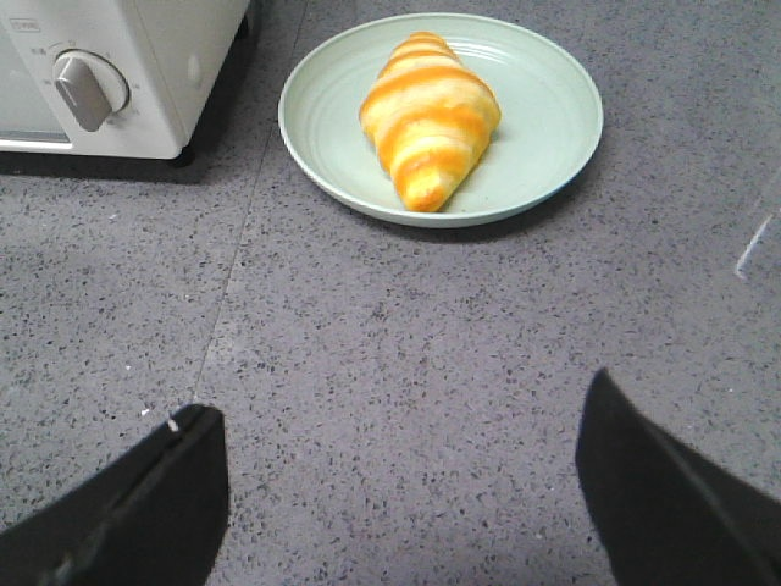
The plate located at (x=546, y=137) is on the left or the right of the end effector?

right

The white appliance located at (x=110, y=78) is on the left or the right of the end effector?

left

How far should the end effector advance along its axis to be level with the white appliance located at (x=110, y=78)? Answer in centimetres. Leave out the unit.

21.5

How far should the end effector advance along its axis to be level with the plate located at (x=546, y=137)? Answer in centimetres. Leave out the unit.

29.1

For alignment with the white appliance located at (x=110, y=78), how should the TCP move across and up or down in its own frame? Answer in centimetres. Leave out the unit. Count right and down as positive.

[-14.1, -5.8]

